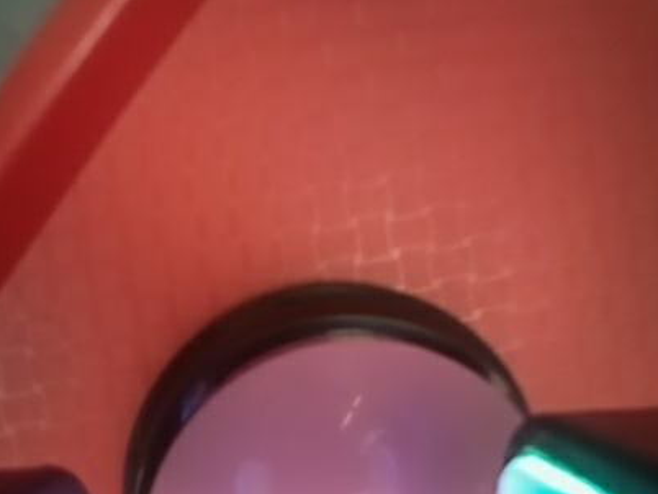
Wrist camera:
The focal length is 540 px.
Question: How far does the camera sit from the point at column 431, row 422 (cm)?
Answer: Roughly 9 centimetres.

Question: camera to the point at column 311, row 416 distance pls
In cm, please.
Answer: It's about 9 centimetres away.

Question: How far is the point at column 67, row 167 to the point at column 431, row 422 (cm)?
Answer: About 9 centimetres apart.

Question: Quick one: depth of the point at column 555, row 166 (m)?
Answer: Somewhere near 0.13 metres.

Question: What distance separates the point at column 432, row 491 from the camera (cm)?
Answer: Its depth is about 9 centimetres.

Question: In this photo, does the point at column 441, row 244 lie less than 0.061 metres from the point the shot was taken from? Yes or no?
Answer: no

